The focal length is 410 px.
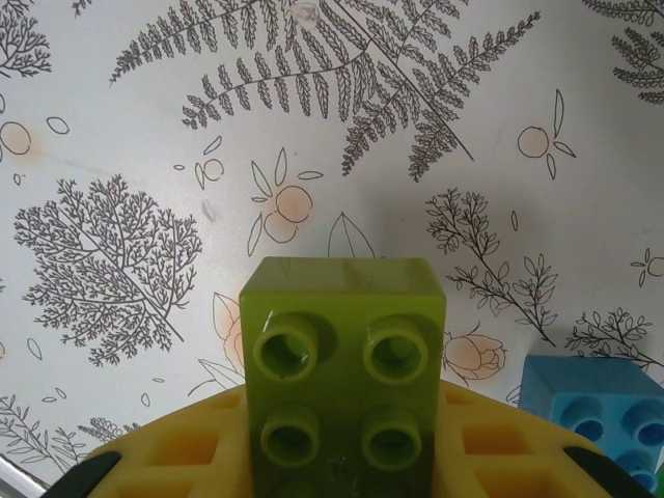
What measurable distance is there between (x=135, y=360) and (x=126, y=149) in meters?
0.07

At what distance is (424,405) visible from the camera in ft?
0.22

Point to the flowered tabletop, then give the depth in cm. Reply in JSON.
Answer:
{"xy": [499, 125], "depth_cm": 10.6}

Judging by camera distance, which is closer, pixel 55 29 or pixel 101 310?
pixel 55 29

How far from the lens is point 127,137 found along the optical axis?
11.3 cm

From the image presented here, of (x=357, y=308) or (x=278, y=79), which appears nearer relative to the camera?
(x=357, y=308)

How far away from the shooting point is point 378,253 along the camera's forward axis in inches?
4.65

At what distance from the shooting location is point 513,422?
0.07 metres

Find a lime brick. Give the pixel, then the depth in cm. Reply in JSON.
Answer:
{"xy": [343, 357], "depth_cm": 6.5}

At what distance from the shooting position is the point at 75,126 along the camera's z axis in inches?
4.43

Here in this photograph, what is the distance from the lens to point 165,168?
0.12m

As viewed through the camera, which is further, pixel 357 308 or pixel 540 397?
pixel 540 397

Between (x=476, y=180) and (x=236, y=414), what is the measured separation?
0.08 m

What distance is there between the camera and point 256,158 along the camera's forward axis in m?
0.11

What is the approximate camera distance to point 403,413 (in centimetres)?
6.7

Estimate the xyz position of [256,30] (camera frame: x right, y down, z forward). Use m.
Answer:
(-0.020, -0.056, 0.103)

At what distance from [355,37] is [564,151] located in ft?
0.21

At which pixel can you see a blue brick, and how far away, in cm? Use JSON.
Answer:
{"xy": [593, 399], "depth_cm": 10.6}

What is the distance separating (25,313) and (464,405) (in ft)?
0.45

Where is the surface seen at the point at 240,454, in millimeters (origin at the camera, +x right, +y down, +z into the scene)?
(-15, 32, 62)
